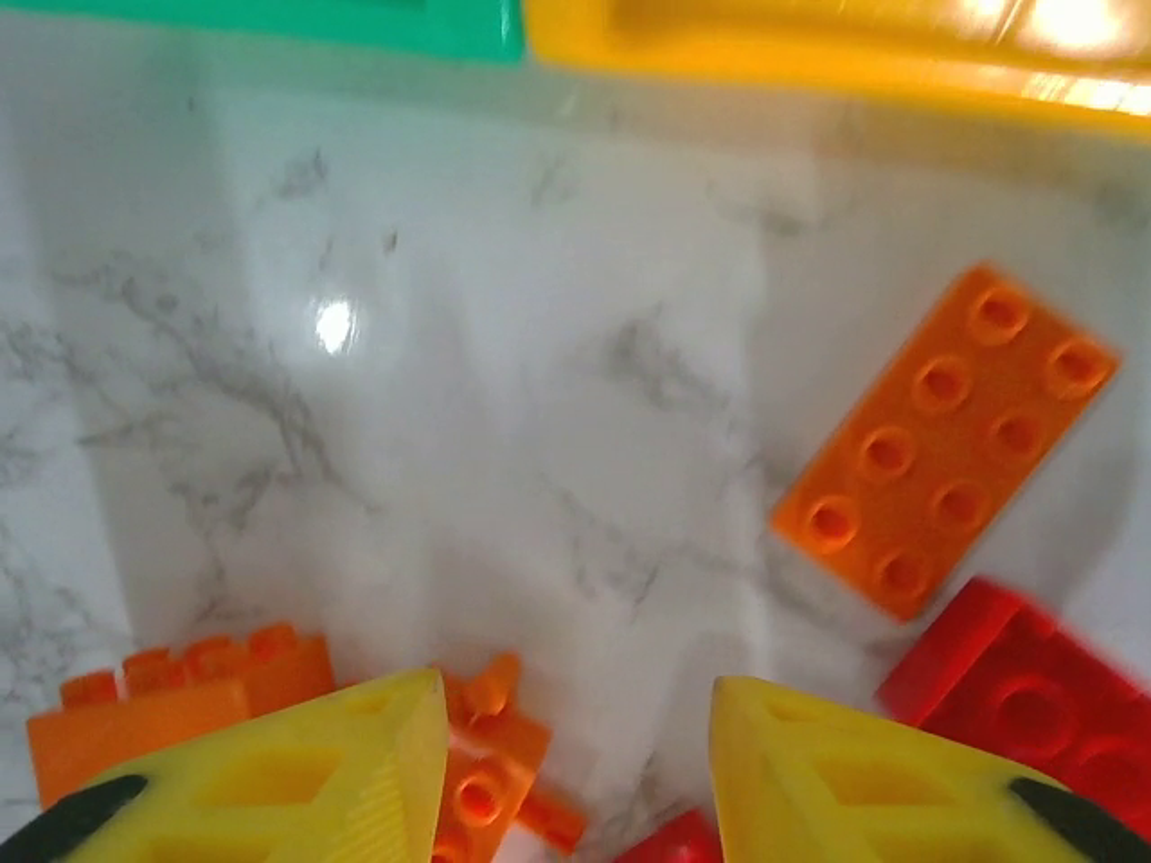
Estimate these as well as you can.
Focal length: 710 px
From this vantage point, how far off is the red brick seen at (1026, 684) (mm)? Answer: 118 mm
Can you tell whether the flat orange eight-stud brick seen at (945, 459) is broader than 44 mm? (yes/no) Answer: no
How far back from the lens is the flat orange eight-stud brick seen at (945, 459) (mm)? Answer: 129 mm
how far the red brick seen at (1026, 684) from the flat orange eight-stud brick seen at (945, 459)
(Unit: mm) Answer: 40 mm
